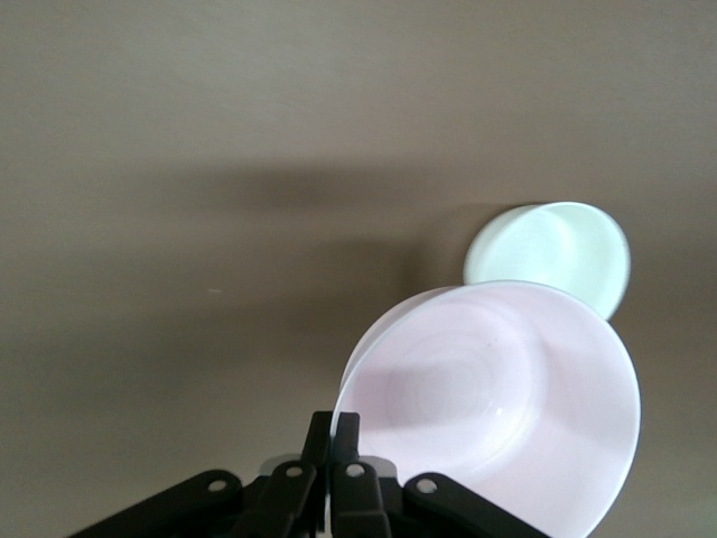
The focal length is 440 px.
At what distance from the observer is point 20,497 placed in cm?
35.4

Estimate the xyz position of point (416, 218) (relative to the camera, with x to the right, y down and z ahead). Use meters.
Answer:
(0.040, -0.041, 0.322)

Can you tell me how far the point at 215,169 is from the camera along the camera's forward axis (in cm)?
28.7

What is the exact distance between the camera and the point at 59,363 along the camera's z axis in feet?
1.045

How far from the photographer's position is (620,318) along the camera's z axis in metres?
0.386

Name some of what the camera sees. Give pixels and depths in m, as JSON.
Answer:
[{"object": "pink bowl", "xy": [494, 404], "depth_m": 0.193}, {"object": "white bowl", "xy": [549, 254], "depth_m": 0.351}]

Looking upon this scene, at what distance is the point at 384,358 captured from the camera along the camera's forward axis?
0.183 m

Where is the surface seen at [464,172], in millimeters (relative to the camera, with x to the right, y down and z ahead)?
(74, -74, 314)

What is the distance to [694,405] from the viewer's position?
1.442ft

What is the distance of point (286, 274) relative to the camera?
1.055 feet

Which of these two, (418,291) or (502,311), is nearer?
(502,311)

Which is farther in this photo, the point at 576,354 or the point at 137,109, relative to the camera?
the point at 137,109

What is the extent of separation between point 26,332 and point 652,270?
0.496 metres

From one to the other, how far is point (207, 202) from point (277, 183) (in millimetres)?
49

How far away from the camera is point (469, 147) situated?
308mm

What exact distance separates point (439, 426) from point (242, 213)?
193 millimetres

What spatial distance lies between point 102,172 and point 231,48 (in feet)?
0.372
